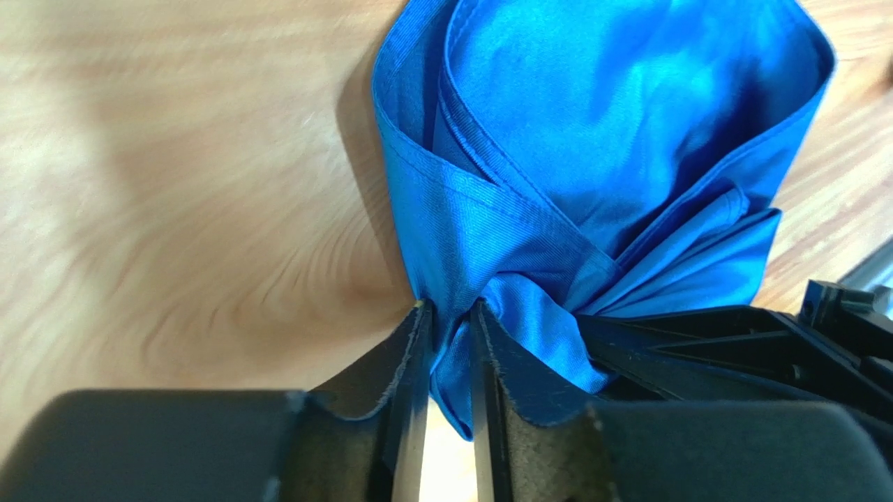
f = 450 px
What is the Euclidean distance from the gripper fingertips to the royal-blue shiny cloth napkin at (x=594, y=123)? (in centimetres) Number only. Answer: 9
